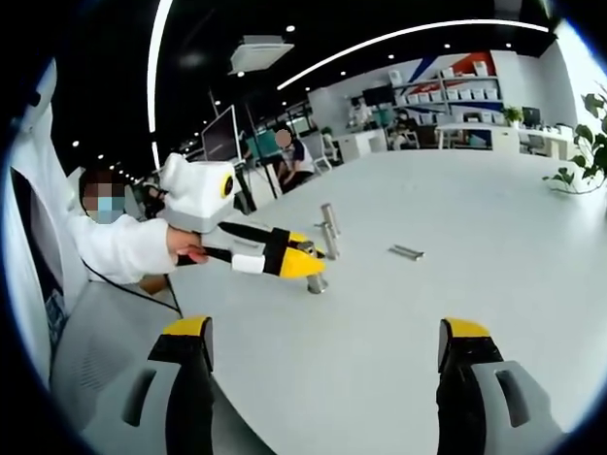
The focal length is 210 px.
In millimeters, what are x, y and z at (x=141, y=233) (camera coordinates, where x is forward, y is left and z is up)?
(172, 177, -5)

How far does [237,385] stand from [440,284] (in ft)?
0.854

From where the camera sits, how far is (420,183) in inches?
19.69

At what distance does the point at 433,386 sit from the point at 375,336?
8.4cm

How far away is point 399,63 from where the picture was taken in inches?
144.58

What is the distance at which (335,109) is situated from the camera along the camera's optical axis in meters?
5.152

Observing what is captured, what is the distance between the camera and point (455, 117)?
11.003 feet

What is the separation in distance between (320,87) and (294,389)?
20.835 feet

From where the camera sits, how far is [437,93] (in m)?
3.408

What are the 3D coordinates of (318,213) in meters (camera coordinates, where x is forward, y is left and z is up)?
(0.518, -0.037, 0.034)

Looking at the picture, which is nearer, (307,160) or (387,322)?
(387,322)

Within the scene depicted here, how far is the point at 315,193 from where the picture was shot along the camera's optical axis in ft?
2.262

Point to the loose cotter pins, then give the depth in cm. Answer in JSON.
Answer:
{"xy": [409, 252], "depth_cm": 27.6}

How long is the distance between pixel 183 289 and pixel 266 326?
260mm

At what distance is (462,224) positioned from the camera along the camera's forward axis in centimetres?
28.0

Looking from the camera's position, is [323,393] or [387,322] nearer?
[323,393]

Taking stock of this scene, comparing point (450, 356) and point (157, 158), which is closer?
point (450, 356)

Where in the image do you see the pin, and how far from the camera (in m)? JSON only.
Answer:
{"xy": [318, 282], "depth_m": 0.259}

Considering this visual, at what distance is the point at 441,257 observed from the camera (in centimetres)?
23.9
